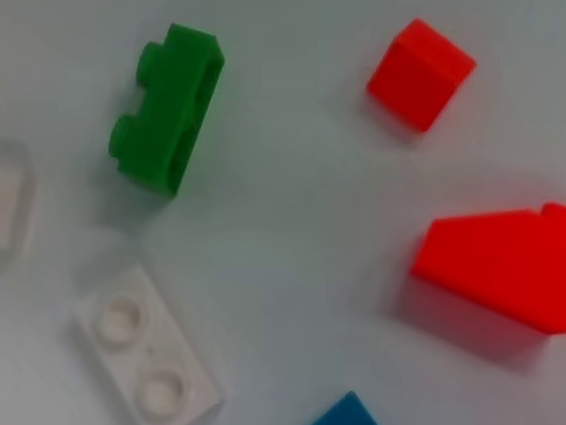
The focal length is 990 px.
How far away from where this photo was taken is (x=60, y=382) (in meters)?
0.199

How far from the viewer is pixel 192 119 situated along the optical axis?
0.197 m

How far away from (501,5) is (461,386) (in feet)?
0.261

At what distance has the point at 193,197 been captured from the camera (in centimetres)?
20.4

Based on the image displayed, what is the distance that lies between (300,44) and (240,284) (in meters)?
0.052

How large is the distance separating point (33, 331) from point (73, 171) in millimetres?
33

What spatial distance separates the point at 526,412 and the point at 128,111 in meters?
0.101

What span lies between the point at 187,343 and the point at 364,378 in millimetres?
36

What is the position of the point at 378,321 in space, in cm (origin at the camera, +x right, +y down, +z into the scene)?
(1.9, 2.2, 19.9)

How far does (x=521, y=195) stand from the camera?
7.92 inches

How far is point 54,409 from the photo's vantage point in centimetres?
19.8

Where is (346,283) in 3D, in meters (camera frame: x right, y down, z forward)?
(0.013, 0.014, 0.200)

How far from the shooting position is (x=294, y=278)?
20.1cm

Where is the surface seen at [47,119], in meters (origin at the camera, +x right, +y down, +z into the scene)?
(-0.049, -0.019, 0.207)

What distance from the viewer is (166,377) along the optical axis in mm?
190

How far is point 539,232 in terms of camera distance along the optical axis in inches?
7.30

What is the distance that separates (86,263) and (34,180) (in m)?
0.020

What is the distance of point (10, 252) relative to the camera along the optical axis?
20.3 centimetres
